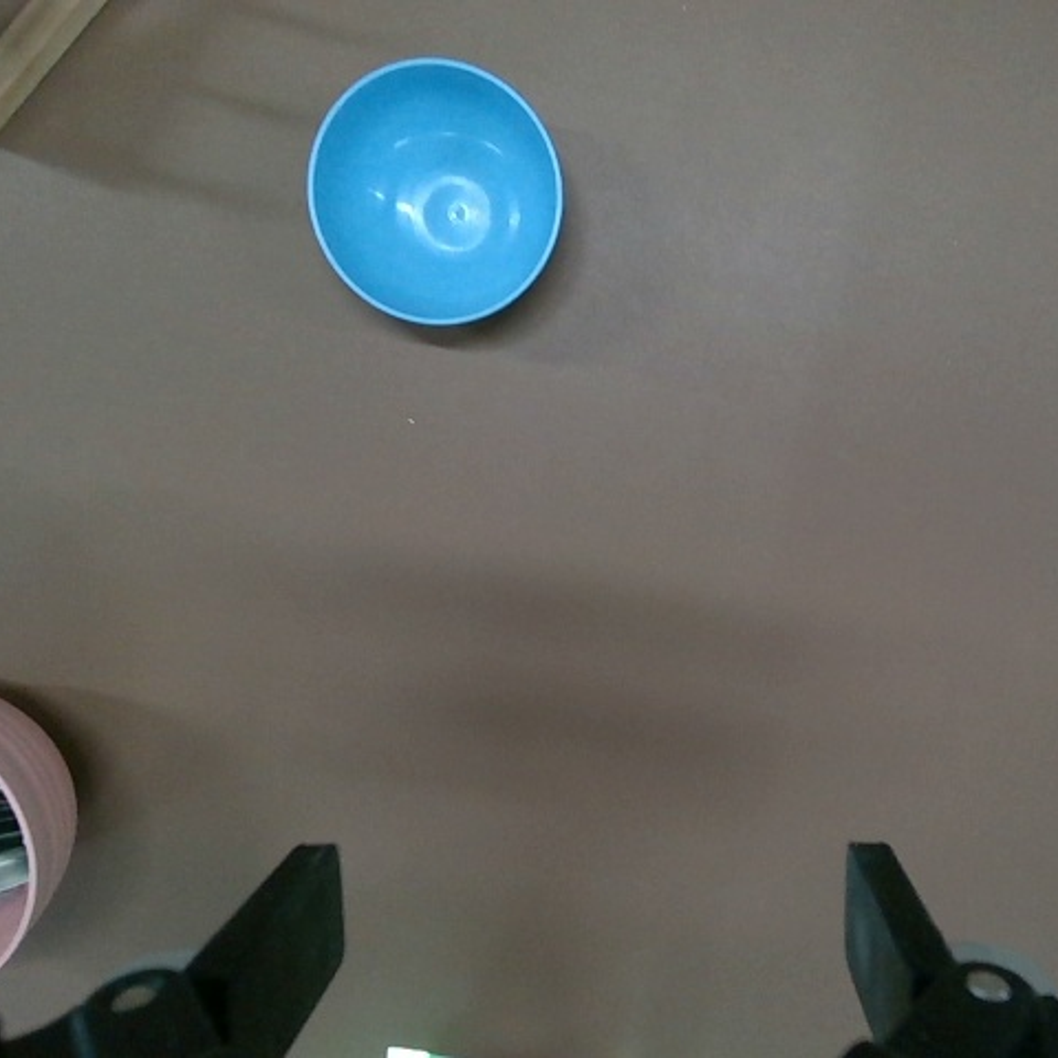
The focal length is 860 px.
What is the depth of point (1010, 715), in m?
0.559
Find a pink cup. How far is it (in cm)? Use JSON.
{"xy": [5, 739], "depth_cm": 48.2}
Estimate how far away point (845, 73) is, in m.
0.491
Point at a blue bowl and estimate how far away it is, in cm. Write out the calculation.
Location: (435, 192)
Endpoints: (436, 58), (436, 325)
Span in pixels = 325 - 58 = 267 px
Real span ≈ 13.6 cm
Distance from the camera = focal length × real span / span in pixels = 860 × 13.6 / 267 = 43.8 cm
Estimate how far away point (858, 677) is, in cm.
55.3
